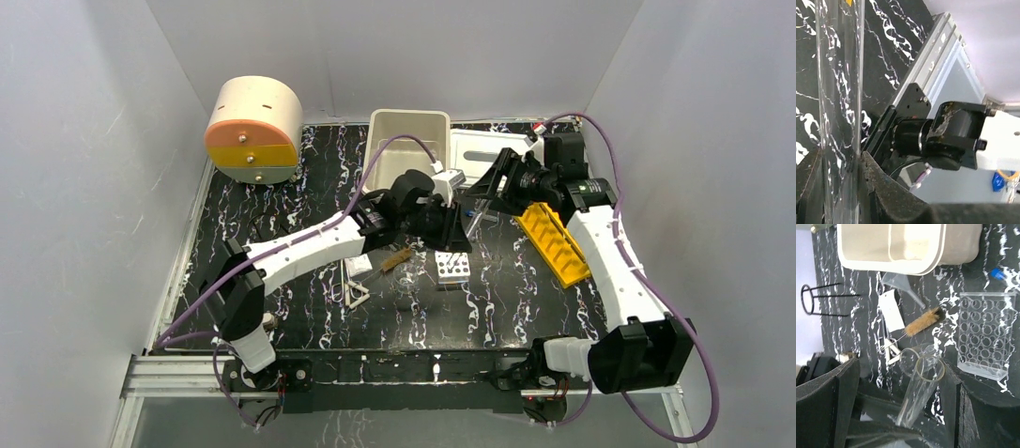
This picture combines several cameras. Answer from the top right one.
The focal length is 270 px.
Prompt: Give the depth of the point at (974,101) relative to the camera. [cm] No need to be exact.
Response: Somewhere near 69 centimeters.

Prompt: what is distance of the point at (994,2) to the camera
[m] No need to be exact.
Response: Maybe 0.54 meters.

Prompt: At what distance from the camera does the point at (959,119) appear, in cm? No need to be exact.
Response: Its depth is about 37 centimeters.

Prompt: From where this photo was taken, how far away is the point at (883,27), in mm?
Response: Depth: 446 millimeters.

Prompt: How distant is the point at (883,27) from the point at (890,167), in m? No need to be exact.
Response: Just about 0.23 meters.

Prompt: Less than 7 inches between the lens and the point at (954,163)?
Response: No.

